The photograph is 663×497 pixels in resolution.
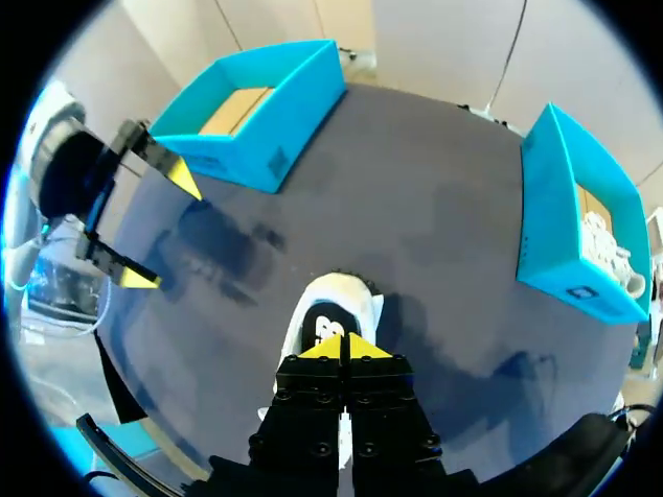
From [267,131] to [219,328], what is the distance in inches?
12.21

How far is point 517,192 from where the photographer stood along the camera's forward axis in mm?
275

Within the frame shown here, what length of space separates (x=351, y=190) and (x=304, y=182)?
0.081 meters

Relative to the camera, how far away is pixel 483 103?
3.294 ft

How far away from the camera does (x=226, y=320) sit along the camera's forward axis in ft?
1.026

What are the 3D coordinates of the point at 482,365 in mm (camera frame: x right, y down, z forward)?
(209, 165, 222)

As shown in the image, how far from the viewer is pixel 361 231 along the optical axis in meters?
0.309

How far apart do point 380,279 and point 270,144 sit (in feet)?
0.808

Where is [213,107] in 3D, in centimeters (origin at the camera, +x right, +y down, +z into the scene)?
(-34.1, -40.1, 46.4)

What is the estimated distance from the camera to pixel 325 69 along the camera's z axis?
1.001 feet

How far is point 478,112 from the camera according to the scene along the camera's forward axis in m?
1.103

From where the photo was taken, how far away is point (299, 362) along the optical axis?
0.083 meters

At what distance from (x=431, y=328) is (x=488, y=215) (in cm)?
19.6

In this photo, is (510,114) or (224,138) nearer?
(224,138)

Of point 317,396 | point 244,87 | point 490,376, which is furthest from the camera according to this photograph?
point 244,87

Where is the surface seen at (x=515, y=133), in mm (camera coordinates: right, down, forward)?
(395, -260, 305)

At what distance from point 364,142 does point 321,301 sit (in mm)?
289

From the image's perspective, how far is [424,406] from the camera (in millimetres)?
225

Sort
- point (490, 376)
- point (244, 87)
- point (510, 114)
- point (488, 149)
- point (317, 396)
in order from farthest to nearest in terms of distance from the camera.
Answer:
point (510, 114)
point (244, 87)
point (488, 149)
point (490, 376)
point (317, 396)

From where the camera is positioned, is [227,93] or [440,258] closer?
[440,258]

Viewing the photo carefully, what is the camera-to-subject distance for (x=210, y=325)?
0.316 meters

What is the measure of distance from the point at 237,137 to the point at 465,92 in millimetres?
1558

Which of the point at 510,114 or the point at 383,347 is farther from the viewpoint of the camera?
the point at 510,114
